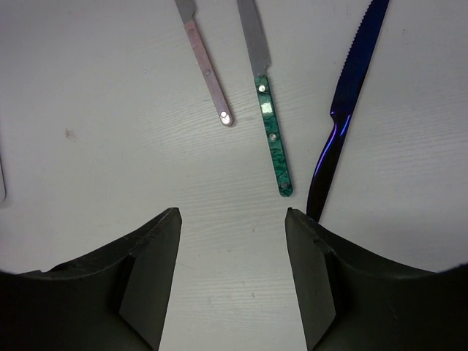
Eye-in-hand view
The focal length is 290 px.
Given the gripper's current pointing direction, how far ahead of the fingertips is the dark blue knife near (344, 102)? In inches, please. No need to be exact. The dark blue knife near (344, 102) is 5 inches ahead.
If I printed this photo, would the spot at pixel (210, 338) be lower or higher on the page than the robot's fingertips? In the photo, the spot at pixel (210, 338) appears lower than the robot's fingertips.
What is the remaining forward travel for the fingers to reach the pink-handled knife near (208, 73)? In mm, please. 181 millimetres forward.
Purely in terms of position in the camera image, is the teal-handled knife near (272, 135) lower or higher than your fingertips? The teal-handled knife near (272, 135) is higher in the camera image.
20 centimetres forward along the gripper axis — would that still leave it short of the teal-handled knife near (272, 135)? no
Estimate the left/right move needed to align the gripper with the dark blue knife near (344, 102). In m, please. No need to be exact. That's 0.10 metres right.
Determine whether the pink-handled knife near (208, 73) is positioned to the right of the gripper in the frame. no
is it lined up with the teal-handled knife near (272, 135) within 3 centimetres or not no
